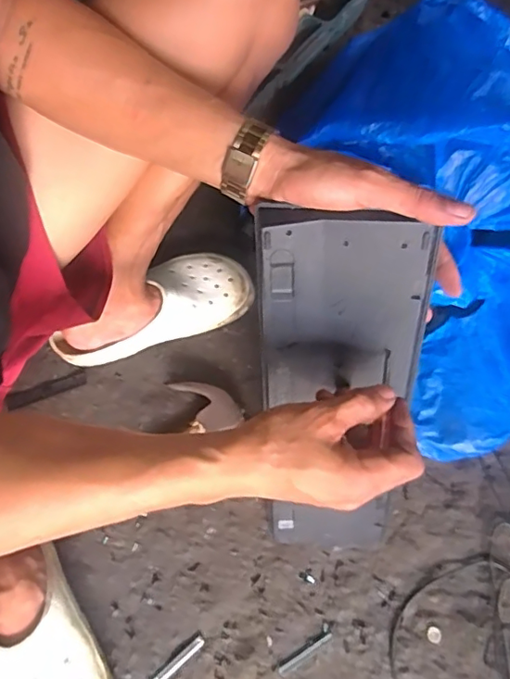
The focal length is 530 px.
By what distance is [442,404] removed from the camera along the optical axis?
2.129ft

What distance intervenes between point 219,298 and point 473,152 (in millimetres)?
358

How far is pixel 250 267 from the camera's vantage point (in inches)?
29.67

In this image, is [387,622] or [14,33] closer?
[14,33]

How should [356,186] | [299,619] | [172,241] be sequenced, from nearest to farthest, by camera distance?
[356,186] < [299,619] < [172,241]

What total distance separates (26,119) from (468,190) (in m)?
0.502

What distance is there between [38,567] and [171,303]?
30.8 cm

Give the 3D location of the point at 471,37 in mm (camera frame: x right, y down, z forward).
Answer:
(285, -400, 655)

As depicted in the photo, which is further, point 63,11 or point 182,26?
point 182,26

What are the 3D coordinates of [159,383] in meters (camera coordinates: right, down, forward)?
(-0.127, 0.049, 0.714)

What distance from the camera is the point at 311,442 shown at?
1.203 ft

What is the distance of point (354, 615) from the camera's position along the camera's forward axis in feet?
2.137

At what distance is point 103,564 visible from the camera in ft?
2.133

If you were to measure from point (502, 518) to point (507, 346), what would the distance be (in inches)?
7.71

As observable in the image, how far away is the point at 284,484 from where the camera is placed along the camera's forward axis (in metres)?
0.372

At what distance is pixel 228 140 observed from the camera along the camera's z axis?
34.5cm

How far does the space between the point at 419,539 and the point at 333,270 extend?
41.2 cm

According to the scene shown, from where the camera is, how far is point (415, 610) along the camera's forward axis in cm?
65.4

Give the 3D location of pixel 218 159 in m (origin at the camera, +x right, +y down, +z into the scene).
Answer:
(-0.026, -0.128, 0.355)

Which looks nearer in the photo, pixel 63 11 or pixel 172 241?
pixel 63 11

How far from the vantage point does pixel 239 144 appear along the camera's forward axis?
345mm

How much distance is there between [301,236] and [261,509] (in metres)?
0.409

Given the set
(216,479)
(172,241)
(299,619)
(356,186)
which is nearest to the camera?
(356,186)
